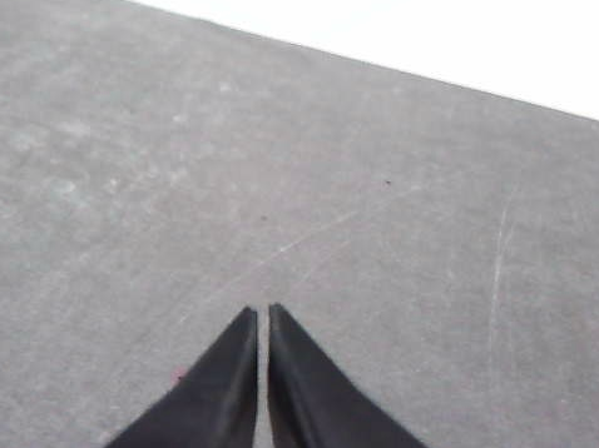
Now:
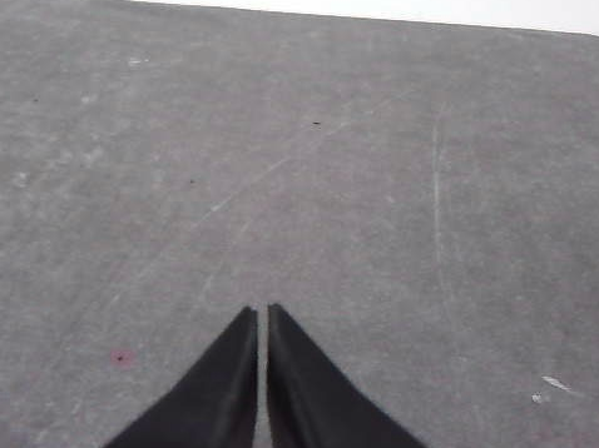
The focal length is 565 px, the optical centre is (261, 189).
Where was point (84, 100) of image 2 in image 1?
[176, 119]
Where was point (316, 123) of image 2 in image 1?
[387, 182]
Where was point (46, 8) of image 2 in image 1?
[151, 20]
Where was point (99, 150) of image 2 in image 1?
[184, 171]
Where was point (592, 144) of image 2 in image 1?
out of view
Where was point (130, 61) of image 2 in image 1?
[221, 88]
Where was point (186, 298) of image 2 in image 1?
hidden
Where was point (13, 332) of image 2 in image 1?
[89, 331]
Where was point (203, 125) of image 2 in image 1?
[281, 164]
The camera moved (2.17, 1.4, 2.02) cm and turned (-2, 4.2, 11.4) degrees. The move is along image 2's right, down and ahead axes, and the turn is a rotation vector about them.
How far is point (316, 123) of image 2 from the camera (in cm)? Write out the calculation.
In image 1: (387, 182)
Lens distortion: small
With the camera's turn undone = (387, 182) rotated by (2, -4.2, -11.4) degrees = (339, 142)
Parallax in x = 339 - 316 = 23 px
Pixels from centre = 339 - 261 = 78 px
Depth = (focal length * move right - pixels from centre * move ahead) / parallax = (565 * 2.17 - 78 * 2.02) / 23 = (1226.05 - 157.56) / 23 = 1068.49 / 23 = 46.5 cm
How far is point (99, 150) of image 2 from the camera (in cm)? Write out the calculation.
In image 1: (184, 171)
Lens distortion: small
With the camera's turn undone = (184, 171) rotated by (2, -4.2, -11.4) degrees = (137, 171)
Parallax in x = 137 - 99 = 38 px
Pixels from centre = 137 - 261 = -124 px
Depth = (focal length * move right - pixels from centre * move ahead) / parallax = (565 * 2.17 - (-124) * 2.02) / 38 = (1226.05 - (-250.48)) / 38 = 1476.53 / 38 = 38.9 cm
